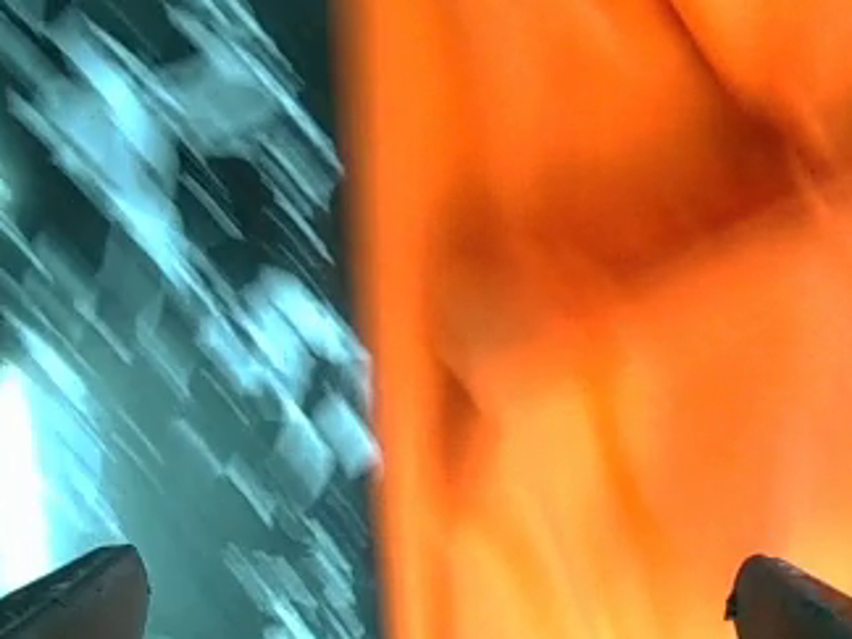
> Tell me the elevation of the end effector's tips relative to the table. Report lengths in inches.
2.9
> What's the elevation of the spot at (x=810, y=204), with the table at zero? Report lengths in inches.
0.8
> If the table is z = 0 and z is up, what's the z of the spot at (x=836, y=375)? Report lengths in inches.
0.7
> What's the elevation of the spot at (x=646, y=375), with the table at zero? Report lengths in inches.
0.6
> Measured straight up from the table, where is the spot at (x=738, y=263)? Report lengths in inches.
0.8
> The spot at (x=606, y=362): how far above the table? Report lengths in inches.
0.6
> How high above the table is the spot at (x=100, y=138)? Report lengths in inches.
0.0
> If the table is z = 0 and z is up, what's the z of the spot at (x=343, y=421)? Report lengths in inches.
0.0
